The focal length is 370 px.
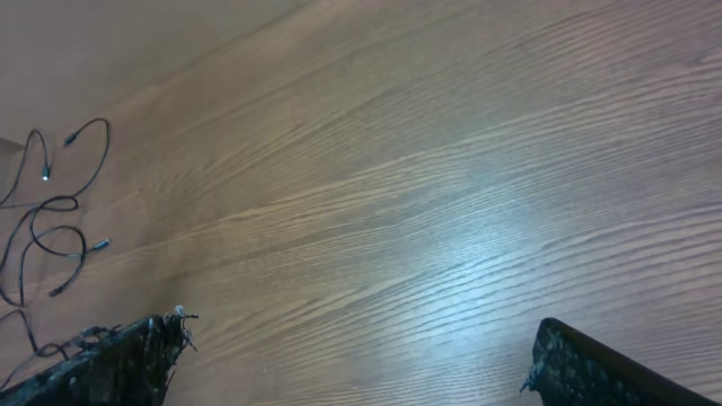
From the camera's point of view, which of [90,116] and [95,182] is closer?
[95,182]

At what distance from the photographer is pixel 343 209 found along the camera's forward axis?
0.531m

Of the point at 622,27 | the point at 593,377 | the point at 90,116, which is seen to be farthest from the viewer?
the point at 90,116

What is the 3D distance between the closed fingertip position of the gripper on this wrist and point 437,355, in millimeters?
375

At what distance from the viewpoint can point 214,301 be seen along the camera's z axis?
0.569m

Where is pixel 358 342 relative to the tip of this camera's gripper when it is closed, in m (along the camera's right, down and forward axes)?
(0.000, 0.146, 0.373)

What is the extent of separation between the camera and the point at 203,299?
1.899 feet

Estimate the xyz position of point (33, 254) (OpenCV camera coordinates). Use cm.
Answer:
(-70.5, 11.6, 78.7)

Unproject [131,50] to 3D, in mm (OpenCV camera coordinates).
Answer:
(-451, -300, 722)

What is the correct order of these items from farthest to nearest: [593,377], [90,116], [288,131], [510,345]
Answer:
1. [90,116]
2. [288,131]
3. [510,345]
4. [593,377]

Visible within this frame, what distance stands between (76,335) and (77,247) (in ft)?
0.581

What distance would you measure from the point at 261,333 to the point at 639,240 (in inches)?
18.94

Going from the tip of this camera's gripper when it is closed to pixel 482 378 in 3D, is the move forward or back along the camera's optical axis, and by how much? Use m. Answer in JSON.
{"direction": "forward", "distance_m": 0.309}

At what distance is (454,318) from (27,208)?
987 mm

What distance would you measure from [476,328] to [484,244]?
0.099 m

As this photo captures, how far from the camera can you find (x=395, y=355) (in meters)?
0.445

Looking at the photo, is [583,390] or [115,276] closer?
[583,390]

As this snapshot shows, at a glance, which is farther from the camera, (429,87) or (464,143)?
(429,87)

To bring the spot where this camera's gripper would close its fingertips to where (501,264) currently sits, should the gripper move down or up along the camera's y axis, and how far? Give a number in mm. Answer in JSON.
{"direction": "down", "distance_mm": 40}

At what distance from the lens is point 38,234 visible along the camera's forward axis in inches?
31.53

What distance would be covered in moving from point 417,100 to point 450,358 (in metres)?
0.348

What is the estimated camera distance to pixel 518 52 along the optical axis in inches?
19.66

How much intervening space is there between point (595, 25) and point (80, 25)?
2.747 ft

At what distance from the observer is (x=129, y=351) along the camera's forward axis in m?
0.074

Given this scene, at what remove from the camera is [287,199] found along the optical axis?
1.883 ft

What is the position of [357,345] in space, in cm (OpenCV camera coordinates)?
(-0.1, 18.4, 46.6)

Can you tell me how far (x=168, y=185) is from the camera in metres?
0.687
